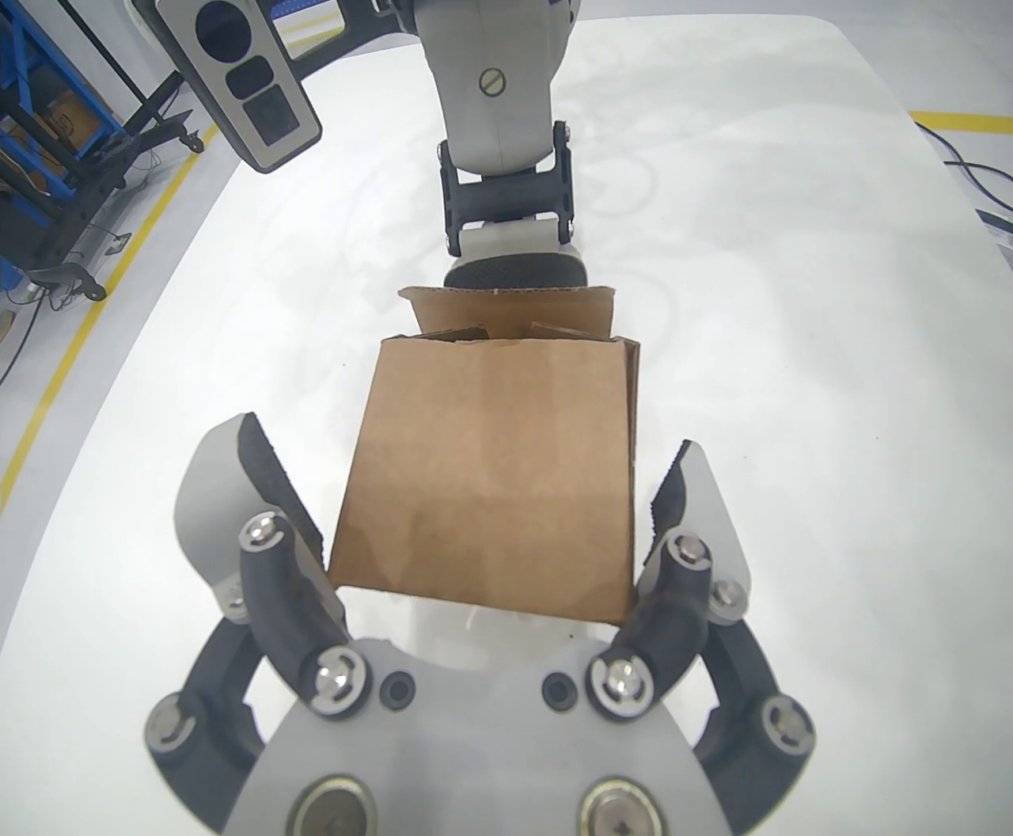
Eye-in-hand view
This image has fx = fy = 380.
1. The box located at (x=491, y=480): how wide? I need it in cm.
7.9 cm
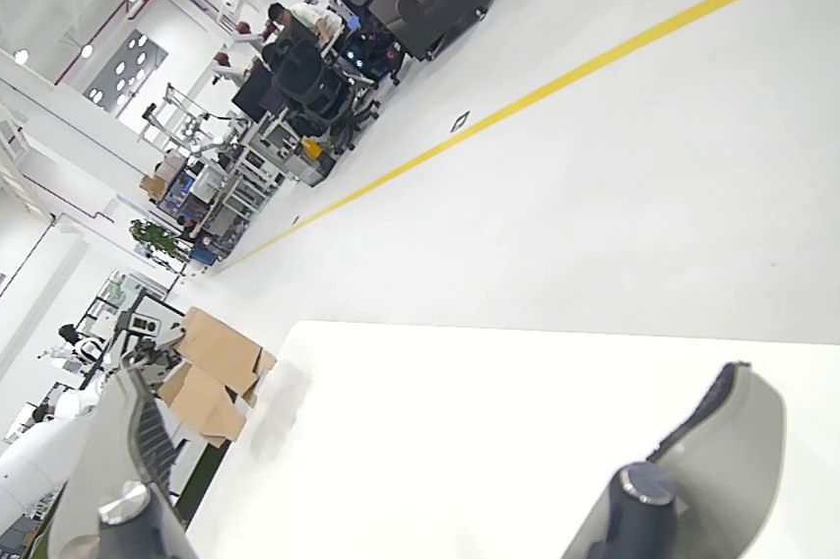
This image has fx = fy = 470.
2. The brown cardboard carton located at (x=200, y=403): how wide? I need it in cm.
7.8 cm
